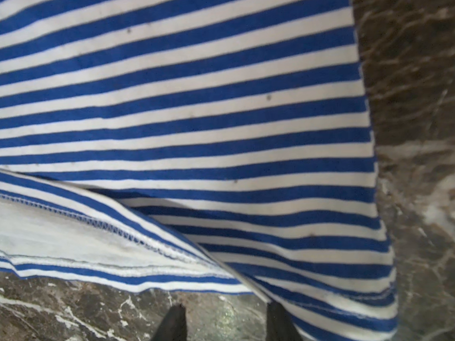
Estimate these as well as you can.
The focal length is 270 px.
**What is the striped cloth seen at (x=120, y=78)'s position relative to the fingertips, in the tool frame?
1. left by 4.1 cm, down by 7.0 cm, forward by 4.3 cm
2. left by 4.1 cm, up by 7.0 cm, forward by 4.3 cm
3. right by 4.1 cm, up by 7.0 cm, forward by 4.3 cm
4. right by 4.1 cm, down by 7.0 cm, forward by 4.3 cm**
2.

